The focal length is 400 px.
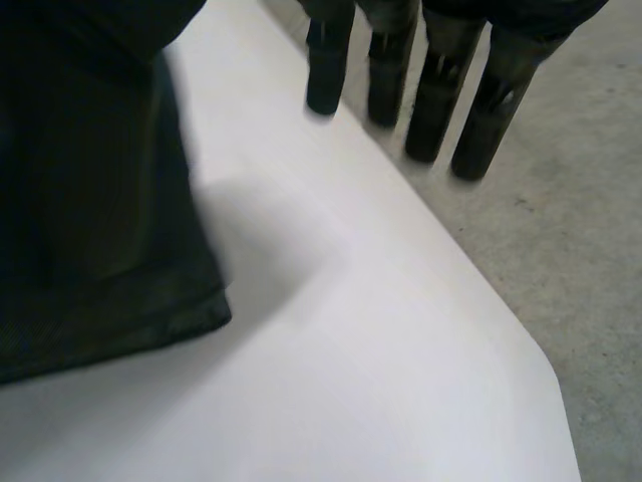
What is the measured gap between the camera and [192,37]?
0.612 meters

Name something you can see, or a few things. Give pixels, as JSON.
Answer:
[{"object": "shorts", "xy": [91, 252]}]
